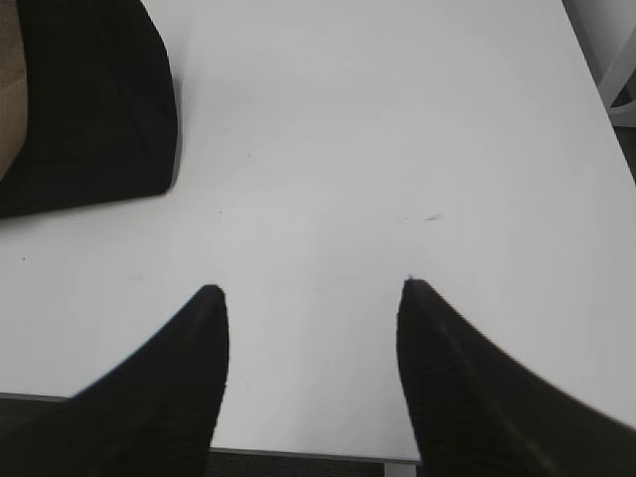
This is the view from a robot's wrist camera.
(1) Check if the point at (215, 26) is closer to camera than the point at (204, 103). Write 1 for yes and 0 for no.
Solution: 0
(2) is the point at (269, 264) further away than 0.3 m from cam
Write 1 for yes and 0 for no.
Solution: 1
(3) Given the point at (372, 238) and the point at (480, 45), return the one farther from the camera.
Solution: point at (480, 45)
(4) Between the point at (427, 321) and the bag @ (89, 99), what's closest to the camera?
Solution: point at (427, 321)
(5) Is it more than 0.1 m from the camera to the point at (133, 395)? Write 1 for yes and 0 for no.
Solution: 0
